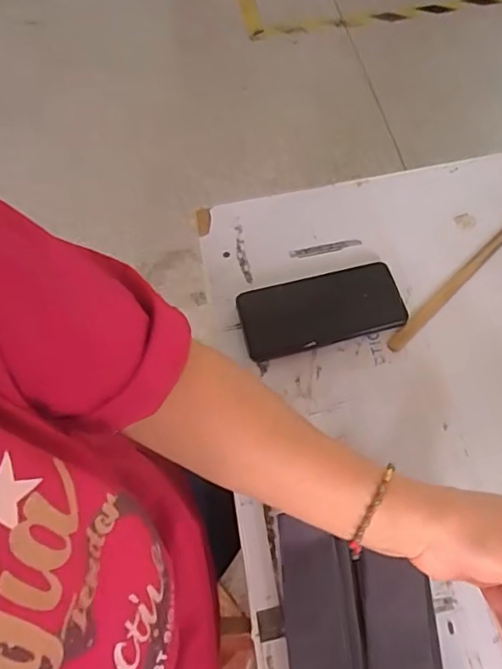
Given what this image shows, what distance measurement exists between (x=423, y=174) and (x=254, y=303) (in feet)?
0.87

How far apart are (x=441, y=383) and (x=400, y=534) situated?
202mm

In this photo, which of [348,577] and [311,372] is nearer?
[348,577]

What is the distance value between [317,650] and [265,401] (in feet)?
0.62

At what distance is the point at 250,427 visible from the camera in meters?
0.38

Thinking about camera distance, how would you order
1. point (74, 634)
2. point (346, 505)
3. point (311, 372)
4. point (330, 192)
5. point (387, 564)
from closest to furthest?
point (74, 634)
point (346, 505)
point (387, 564)
point (311, 372)
point (330, 192)

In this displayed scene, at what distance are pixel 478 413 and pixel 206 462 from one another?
0.27 meters

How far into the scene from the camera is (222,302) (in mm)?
602

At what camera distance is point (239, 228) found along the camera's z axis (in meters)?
0.63

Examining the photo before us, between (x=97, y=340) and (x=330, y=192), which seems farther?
(x=330, y=192)

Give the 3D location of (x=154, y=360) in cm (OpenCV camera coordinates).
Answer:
(-5.8, 1.5, 34.9)

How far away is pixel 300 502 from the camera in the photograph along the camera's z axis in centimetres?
37.6

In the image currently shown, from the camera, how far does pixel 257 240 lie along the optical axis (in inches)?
24.51

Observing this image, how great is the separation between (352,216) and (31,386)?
42.9 cm

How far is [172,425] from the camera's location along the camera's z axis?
386 millimetres

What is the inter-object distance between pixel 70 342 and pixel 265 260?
35.7cm

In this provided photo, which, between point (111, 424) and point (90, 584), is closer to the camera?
point (90, 584)

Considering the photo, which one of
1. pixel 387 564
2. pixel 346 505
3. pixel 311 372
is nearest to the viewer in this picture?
pixel 346 505

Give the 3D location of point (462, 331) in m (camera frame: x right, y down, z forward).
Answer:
(0.217, -0.004, 0.538)

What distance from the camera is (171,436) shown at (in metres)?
0.39

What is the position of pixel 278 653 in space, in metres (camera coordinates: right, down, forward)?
(0.023, 0.248, 0.441)

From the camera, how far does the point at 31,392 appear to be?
288 mm

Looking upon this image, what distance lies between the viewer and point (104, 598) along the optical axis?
0.31 m
